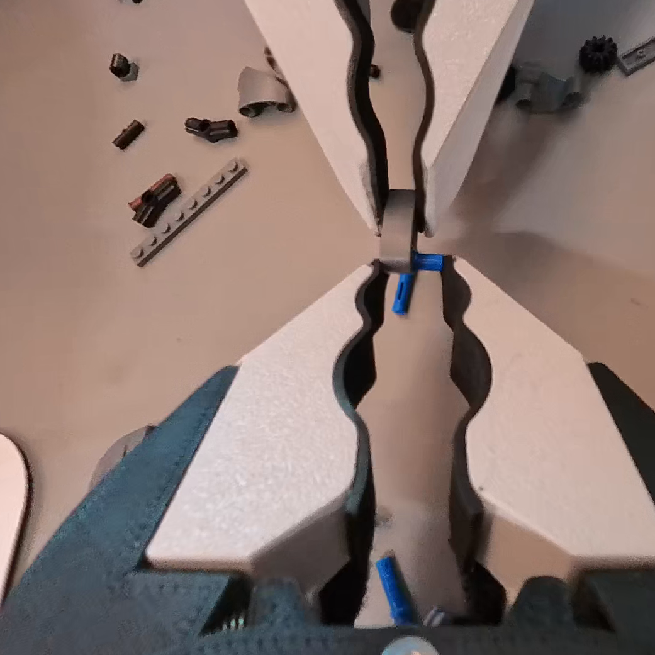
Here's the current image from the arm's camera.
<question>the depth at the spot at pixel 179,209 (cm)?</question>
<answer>23.9</answer>
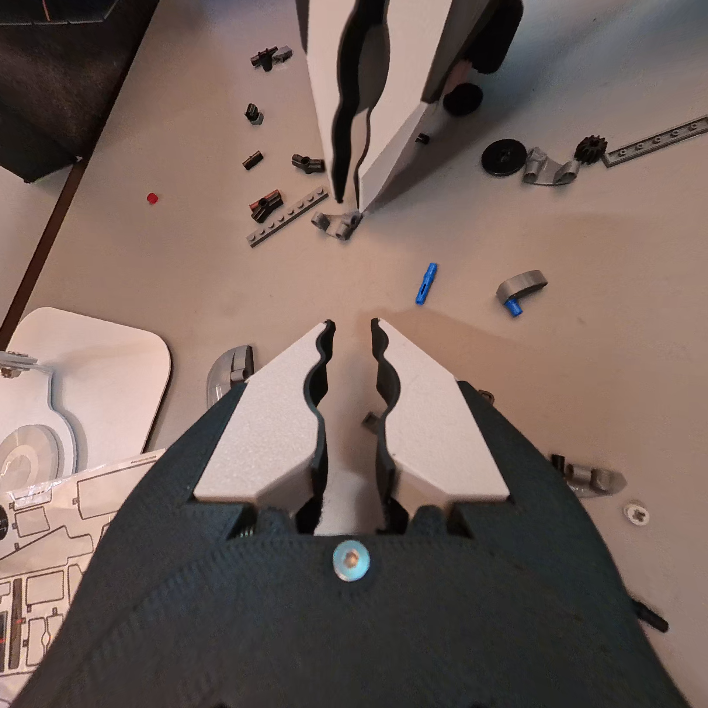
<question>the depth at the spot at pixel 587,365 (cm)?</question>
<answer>14.3</answer>
